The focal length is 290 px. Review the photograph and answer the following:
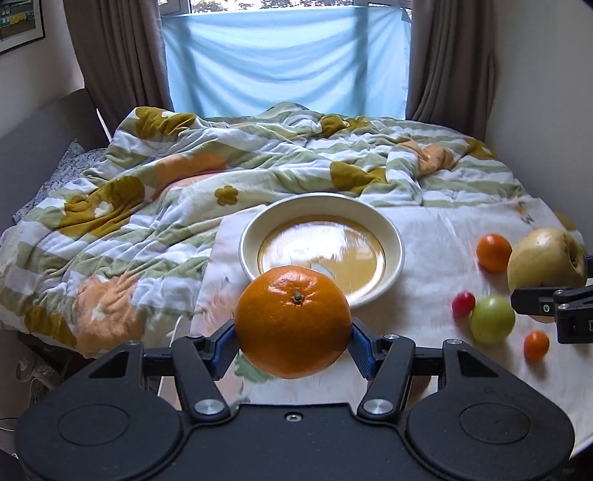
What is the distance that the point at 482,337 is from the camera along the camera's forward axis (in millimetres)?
241

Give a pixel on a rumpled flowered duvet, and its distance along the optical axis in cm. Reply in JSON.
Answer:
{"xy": [140, 191], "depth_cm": 81.2}

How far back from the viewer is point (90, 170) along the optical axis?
81.6cm

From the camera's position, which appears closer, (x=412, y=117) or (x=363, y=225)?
(x=363, y=225)

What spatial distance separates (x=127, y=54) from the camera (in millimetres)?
985

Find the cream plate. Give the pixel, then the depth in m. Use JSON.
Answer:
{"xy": [393, 237], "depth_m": 0.341}

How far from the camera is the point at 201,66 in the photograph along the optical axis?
1.264m

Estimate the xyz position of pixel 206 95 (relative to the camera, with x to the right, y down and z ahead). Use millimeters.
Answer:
(-488, -806, 1375)

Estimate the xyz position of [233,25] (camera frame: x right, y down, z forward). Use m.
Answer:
(-0.310, -1.100, 1.124)

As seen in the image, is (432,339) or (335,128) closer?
(432,339)

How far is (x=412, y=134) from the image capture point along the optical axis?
109.7 centimetres

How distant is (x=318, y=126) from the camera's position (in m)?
1.093

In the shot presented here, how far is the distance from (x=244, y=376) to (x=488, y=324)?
0.254m

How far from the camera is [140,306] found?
0.533 metres

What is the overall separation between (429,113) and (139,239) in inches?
56.23

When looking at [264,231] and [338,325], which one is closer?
[338,325]

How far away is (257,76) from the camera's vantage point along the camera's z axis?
1323 millimetres

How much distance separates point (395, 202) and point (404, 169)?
0.688ft

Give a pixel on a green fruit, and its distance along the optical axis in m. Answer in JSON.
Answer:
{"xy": [492, 319], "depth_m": 0.235}

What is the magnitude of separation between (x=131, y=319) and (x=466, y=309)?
0.608m
